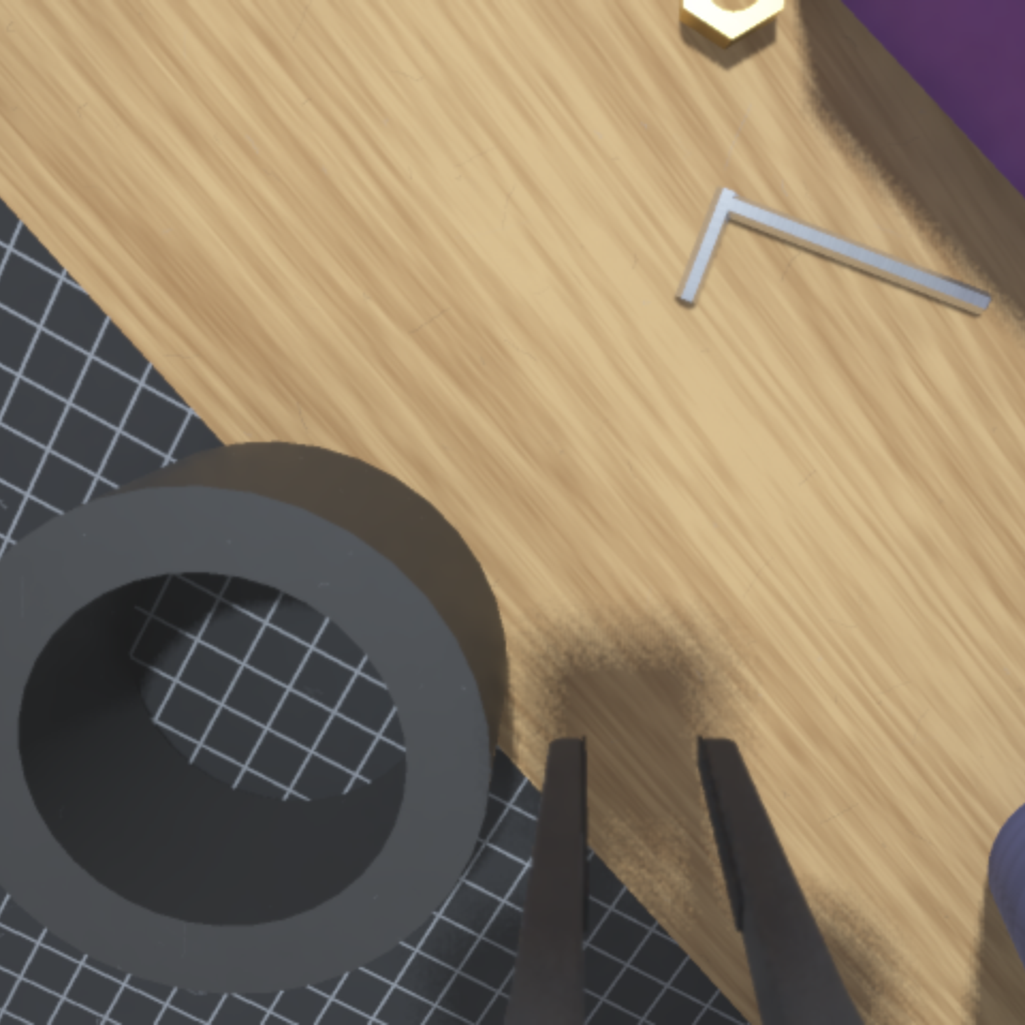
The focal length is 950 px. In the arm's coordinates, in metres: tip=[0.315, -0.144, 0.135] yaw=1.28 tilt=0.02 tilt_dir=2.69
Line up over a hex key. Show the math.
Hex key: pixel (821, 244)
Where the gripper would land: (620, 599)
Error right in the image ≈ 0.043 m
Error up in the image ≈ 0.081 m
Image right, in the arm's axes = (cos(yaw), sin(yaw)) = (cos(1.28), sin(1.28)) = (0.287, 0.958)
Image up, in the arm's axes = (-sin(yaw), cos(yaw)) = (-0.958, 0.287)
Move = error right × image right + error up × image up = 0.043 × (0.287, 0.958) + 0.081 × (-0.958, 0.287) = (-0.065, 0.064) m
Target = tip + move = (0.315, -0.144) + (-0.065, 0.064) = (0.250, -0.080) m
Length of the move = √((-0.065)² + 0.064²) = 0.091 m
Lined up before moving (within 0.02 m)? 0.091 ≥ 0.02, so no
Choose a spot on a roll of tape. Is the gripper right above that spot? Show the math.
Roll of tape: pixel (154, 818)
Where the gripper would land: (620, 599)
Error right in the image ≈ -0.106 m
Error up in the image ≈ -0.044 m
Image right, in the arm's axes = (cos(yaw), sin(yaw)) = (cos(1.28), sin(1.28)) = (0.287, 0.958)
Image up, in the arm's axes = (-sin(yaw), cos(yaw)) = (-0.958, 0.287)
Move = error right × image right + error up × image up = -0.106 × (0.287, 0.958) + (-0.044) × (-0.958, 0.287) = (0.012, -0.114) m
Target = tip + move = (0.315, -0.144) + (0.012, -0.114) = (0.327, -0.258) m
Length of the move = √(0.012² + (-0.114)²) = 0.115 m
Lined up (within 0.02 m)? 0.115 ≥ 0.02, so no
